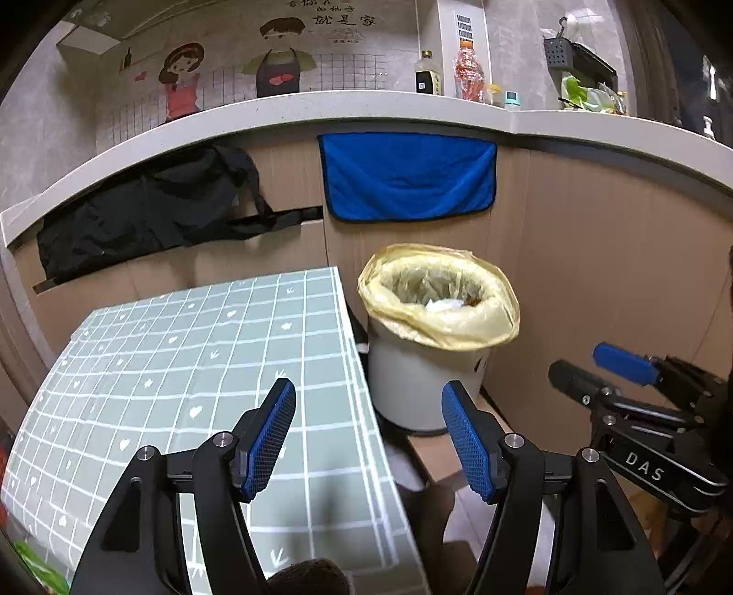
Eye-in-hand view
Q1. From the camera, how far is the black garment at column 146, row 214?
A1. It's 0.376 m away.

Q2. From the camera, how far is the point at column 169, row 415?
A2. It's 0.237 m away.

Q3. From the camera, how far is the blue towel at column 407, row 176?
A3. It's 0.472 m away.

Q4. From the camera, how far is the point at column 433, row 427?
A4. It's 0.494 m away.

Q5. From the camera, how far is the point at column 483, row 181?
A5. It's 0.504 m away.

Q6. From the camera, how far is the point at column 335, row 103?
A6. It's 0.370 m away.

